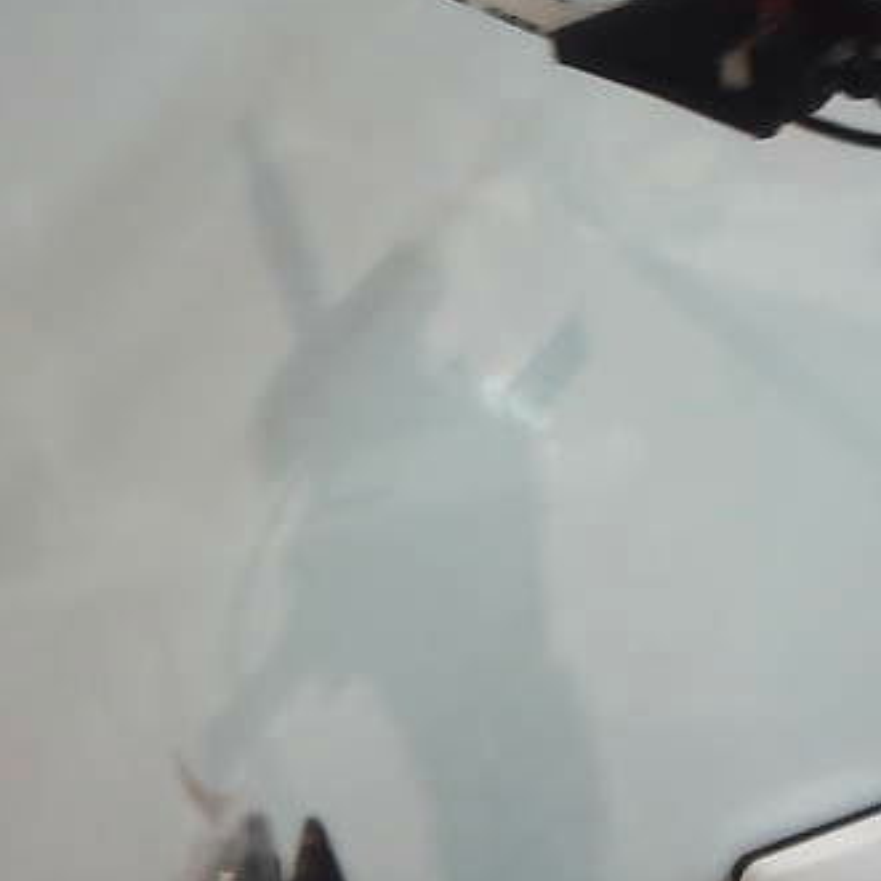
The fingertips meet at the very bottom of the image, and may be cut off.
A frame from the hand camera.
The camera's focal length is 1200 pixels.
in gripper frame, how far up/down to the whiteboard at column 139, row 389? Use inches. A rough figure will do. Down by 7 inches
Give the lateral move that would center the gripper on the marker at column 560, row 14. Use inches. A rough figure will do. Right by 2 inches
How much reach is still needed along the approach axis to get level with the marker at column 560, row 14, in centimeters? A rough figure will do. 33 centimeters
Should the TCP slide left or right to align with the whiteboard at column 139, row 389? Left
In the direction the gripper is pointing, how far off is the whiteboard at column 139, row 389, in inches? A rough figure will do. 15 inches
